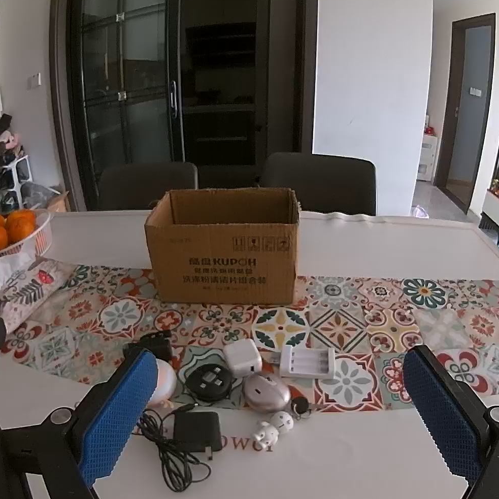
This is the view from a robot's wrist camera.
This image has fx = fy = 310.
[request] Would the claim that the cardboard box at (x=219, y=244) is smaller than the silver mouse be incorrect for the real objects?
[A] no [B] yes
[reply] [B]
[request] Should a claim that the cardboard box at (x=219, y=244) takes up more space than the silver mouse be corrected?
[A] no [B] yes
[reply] [A]
